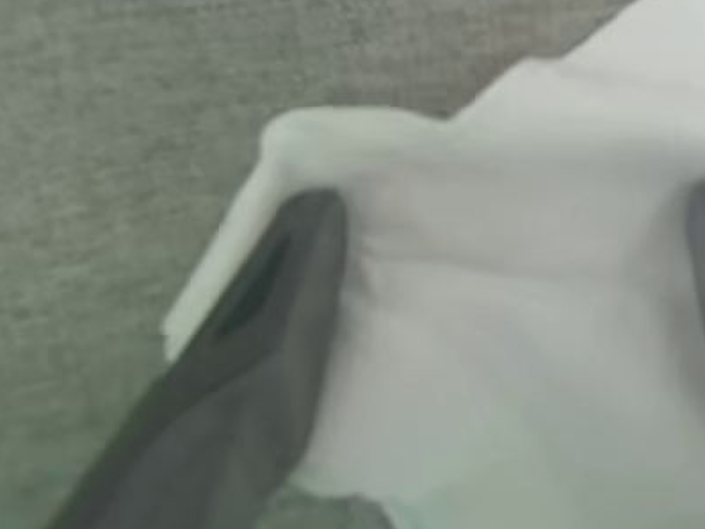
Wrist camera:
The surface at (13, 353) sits 10.3 centimetres from the camera.
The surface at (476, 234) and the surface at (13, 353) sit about 5.0 centimetres from each other.
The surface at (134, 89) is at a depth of 9.9 centimetres.
